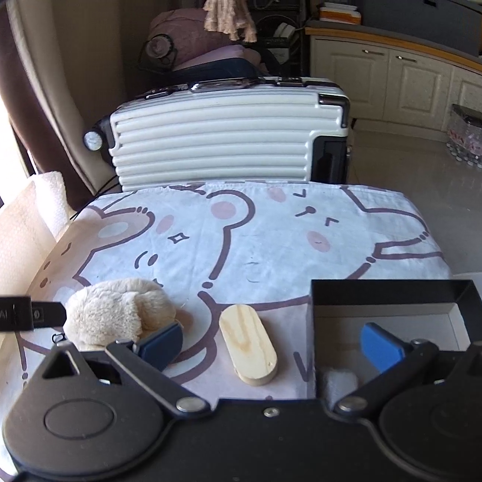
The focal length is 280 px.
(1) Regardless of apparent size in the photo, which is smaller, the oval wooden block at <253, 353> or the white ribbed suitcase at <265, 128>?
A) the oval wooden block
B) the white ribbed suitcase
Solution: A
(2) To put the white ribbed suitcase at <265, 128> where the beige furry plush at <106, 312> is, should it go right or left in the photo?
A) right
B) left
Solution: B
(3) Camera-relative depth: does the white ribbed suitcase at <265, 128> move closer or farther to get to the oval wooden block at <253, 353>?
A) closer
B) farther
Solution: A
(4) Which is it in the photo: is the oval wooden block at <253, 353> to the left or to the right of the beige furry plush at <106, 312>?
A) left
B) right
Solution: B
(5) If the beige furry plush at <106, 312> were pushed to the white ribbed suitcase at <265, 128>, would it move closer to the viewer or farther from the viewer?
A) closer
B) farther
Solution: B
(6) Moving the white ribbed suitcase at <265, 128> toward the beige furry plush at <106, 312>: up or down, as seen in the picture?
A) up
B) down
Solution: B
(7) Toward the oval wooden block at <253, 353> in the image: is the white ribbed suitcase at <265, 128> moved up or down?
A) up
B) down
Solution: B
